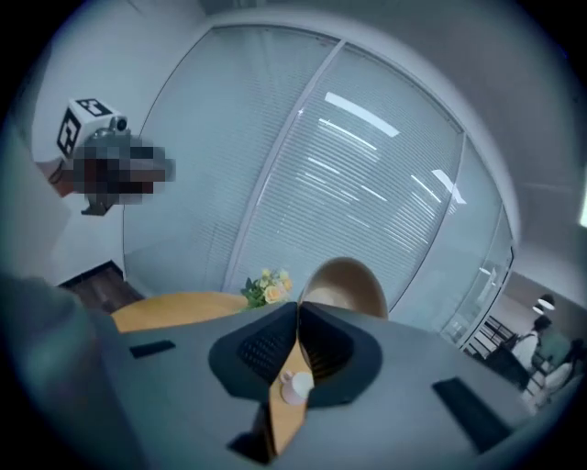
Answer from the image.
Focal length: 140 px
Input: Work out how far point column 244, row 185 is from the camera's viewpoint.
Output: 64.6 cm
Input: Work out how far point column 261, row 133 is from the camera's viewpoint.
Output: 58.2 cm
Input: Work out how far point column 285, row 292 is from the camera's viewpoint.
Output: 33.7 cm
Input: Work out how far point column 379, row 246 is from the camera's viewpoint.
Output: 70.9 cm
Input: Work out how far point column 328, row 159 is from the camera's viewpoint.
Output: 61.1 cm
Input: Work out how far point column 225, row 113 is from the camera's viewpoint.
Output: 54.5 cm
